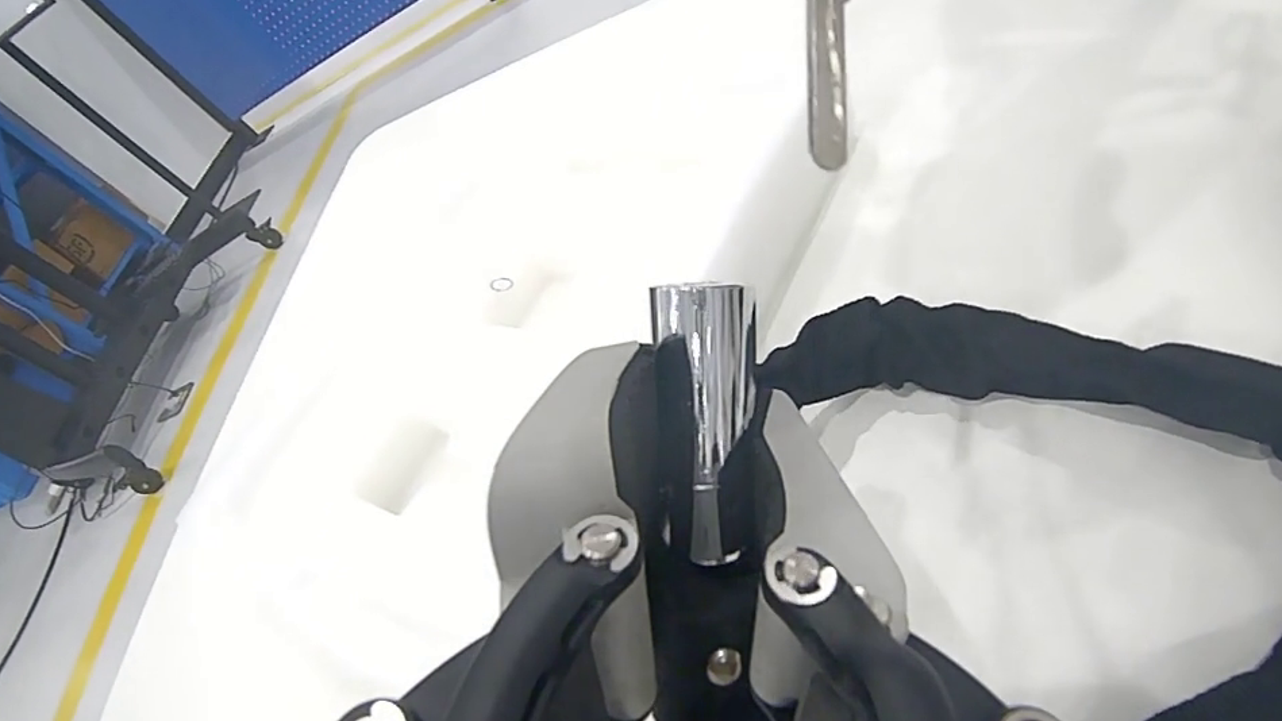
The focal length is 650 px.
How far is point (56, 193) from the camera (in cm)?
224.4
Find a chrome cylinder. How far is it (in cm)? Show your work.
Location: (703, 324)
Edges: (703, 284), (703, 565)
Size in pixels = 565 − 284 = 281 px
Actual size ≈ 4.7 cm
Distance from the camera = focal length × actual size ÷ size in pixels = 650 × 4.7 ÷ 281 = 10.9 cm
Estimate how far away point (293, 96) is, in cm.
299.5
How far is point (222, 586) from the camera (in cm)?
30.8
